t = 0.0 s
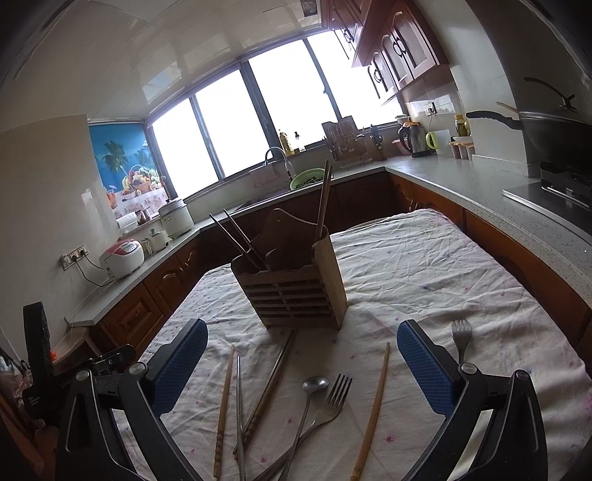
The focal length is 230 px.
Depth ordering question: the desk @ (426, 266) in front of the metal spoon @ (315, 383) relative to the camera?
No.
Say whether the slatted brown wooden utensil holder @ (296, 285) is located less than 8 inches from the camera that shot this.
No.
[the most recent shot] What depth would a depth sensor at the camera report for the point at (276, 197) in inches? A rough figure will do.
Roughly 59 inches.
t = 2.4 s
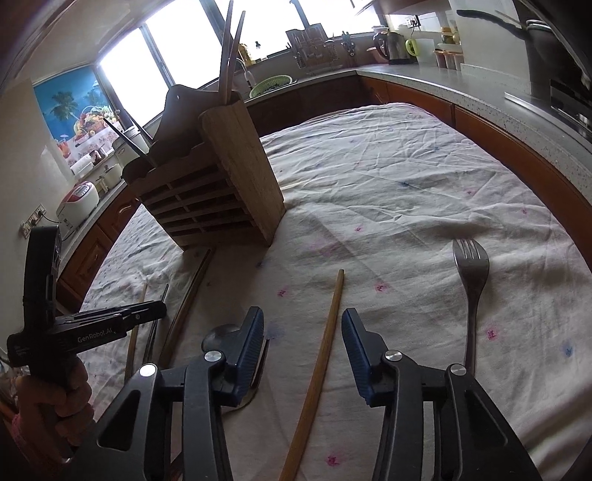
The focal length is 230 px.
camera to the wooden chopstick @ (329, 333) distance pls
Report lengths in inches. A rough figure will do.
Roughly 6 inches.
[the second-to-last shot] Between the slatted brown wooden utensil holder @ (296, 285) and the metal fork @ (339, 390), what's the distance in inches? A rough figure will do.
Roughly 6 inches.
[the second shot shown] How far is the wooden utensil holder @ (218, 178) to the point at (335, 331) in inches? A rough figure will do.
Roughly 6 inches.
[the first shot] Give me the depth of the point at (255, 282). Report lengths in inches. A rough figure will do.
Roughly 13 inches.
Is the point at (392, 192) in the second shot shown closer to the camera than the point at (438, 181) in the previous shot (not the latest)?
Yes.
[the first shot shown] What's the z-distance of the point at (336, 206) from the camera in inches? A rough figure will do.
Roughly 58 inches.
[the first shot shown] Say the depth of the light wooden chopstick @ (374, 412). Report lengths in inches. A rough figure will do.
Roughly 7 inches.
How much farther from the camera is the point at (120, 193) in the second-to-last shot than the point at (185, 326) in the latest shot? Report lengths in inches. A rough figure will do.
55 inches.
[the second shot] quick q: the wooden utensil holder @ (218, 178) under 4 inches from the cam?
No.
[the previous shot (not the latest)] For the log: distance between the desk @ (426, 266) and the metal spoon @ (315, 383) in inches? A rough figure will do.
Roughly 11 inches.
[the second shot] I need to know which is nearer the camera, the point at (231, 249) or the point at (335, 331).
The point at (335, 331).
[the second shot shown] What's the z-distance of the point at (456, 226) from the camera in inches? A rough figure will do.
Roughly 6 inches.
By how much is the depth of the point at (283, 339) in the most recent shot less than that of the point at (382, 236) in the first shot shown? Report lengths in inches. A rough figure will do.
16 inches.
